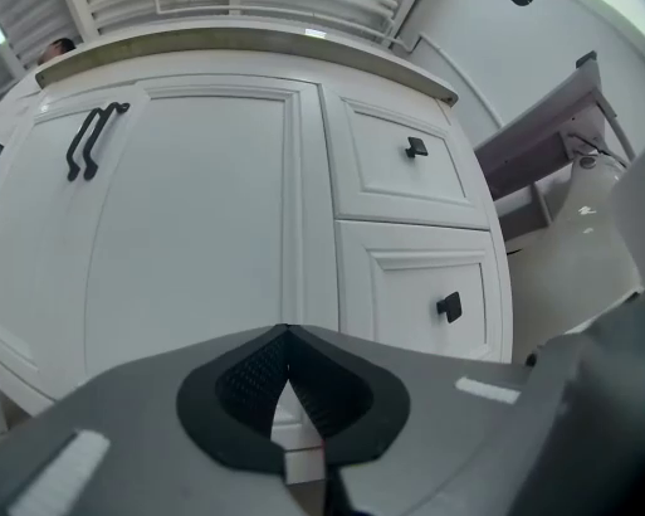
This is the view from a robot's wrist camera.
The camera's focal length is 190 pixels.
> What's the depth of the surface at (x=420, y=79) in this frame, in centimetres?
28.4
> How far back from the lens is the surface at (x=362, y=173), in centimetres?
20.7
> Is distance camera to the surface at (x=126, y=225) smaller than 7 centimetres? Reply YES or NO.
NO
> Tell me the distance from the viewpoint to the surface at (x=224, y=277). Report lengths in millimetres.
148
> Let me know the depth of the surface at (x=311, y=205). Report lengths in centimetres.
17.9
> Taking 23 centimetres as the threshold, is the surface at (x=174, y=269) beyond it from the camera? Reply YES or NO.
NO
